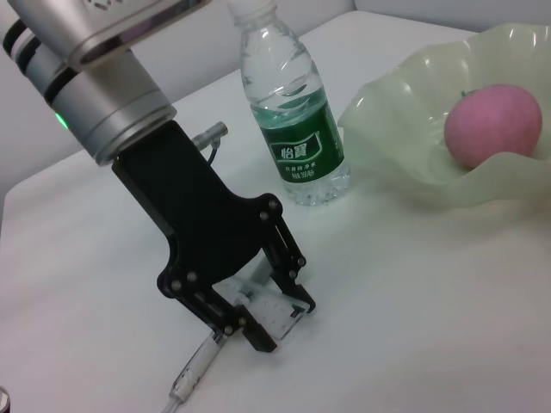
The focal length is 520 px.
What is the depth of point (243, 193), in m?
0.507
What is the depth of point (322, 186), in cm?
43.0
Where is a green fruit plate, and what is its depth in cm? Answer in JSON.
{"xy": [393, 122], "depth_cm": 45.9}
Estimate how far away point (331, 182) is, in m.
0.431
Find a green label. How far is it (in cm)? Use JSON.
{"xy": [306, 151], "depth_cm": 40.8}
